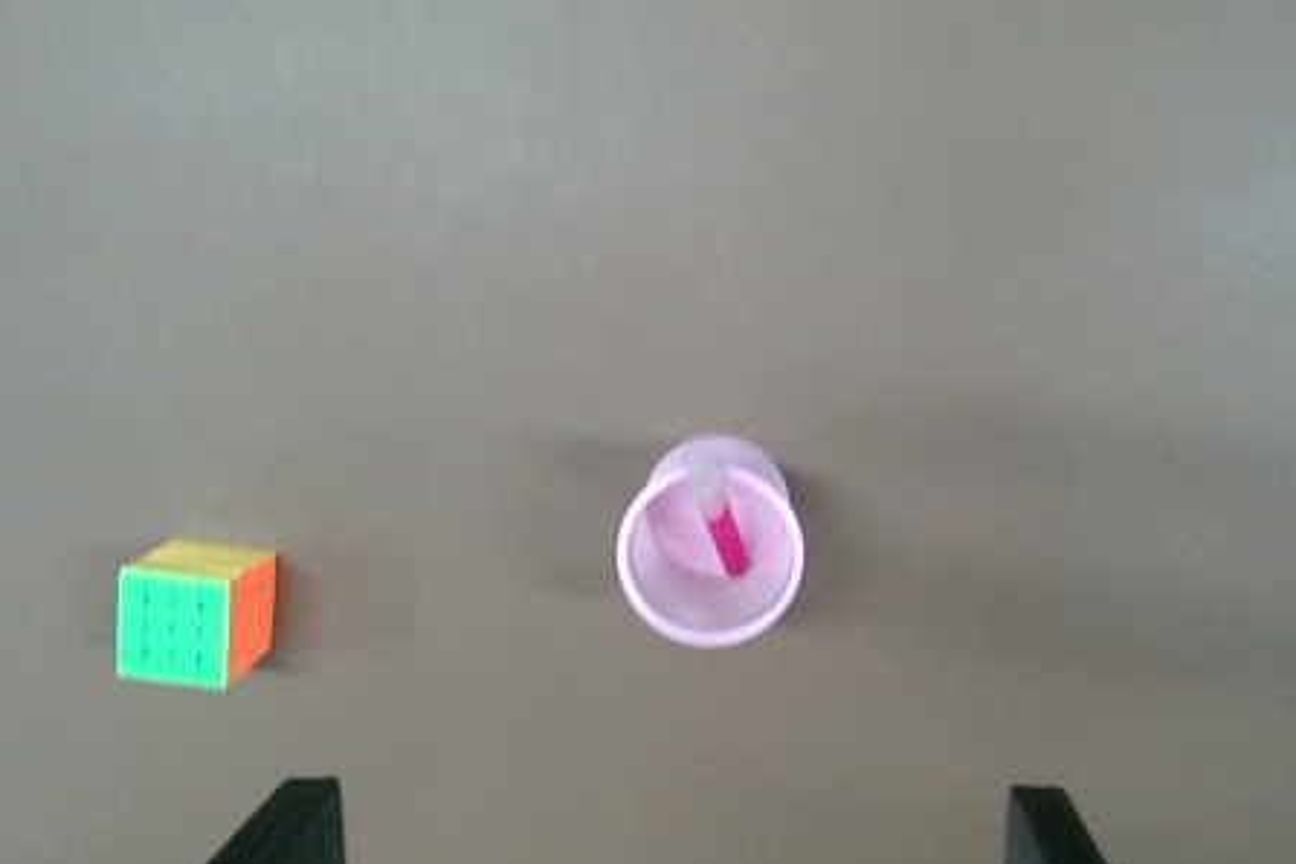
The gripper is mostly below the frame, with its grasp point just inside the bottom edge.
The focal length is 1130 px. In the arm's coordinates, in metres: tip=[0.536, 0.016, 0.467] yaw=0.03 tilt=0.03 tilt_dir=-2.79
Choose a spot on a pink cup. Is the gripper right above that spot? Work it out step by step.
Pink cup: pixel (671, 575)
Spot straight below the gripper: (753, 474)
Error right in the picture ≈ -0.047 m
Error up in the picture ≈ -0.059 m
Picture right, in the arm's axes = (cos(yaw), sin(yaw)) = (cos(0.03), sin(0.03)) = (1.000, 0.030)
Picture up, in the arm's axes = (-sin(yaw), cos(yaw)) = (-0.030, 1.000)
Move = error right × picture right + error up × picture up = -0.047 × (1.000, 0.030) + (-0.059) × (-0.030, 1.000) = (-0.045, -0.060) m
New position = tip + move = (0.536, 0.016) + (-0.045, -0.060) = (0.491, -0.044) m
Length of the move = √((-0.045)² + (-0.060)²) = 0.075 m
Lined up (within 0.02 m)? 0.075 ≥ 0.02, so no
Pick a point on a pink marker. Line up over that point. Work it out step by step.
Pink marker: pixel (697, 468)
Spot straight below the gripper: (753, 474)
Error right in the picture ≈ -0.027 m
Error up in the picture ≈ 0.007 m
Picture right, in the arm's axes = (cos(yaw), sin(yaw)) = (cos(0.03), sin(0.03)) = (1.000, 0.030)
Picture up, in the arm's axes = (-sin(yaw), cos(yaw)) = (-0.030, 1.000)
Move = error right × picture right + error up × picture up = -0.027 × (1.000, 0.030) + 0.007 × (-0.030, 1.000) = (-0.027, 0.006) m
New position = tip + move = (0.536, 0.016) + (-0.027, 0.006) = (0.509, 0.022) m
Length of the move = √((-0.027)² + 0.006²) = 0.028 m
Lined up before moving (within 0.02 m)? 0.028 ≥ 0.02, so no
